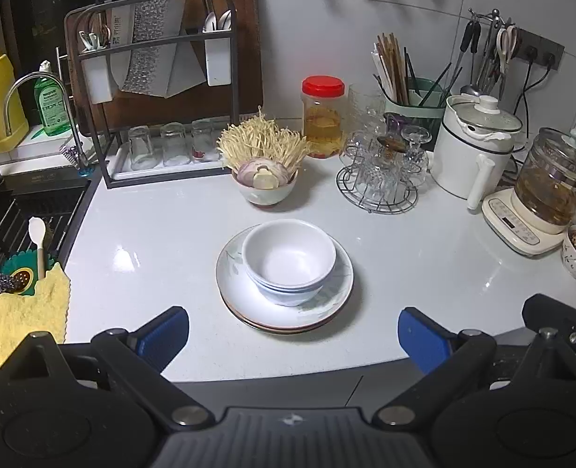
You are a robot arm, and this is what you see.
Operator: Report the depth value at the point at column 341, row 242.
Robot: ~583 millimeters
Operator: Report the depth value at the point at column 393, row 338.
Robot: ~451 millimeters
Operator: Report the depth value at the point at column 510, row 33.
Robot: ~564 millimeters
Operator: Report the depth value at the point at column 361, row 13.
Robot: ~645 millimeters
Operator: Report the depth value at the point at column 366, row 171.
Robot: ~604 millimeters
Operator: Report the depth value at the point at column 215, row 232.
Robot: ~586 millimeters
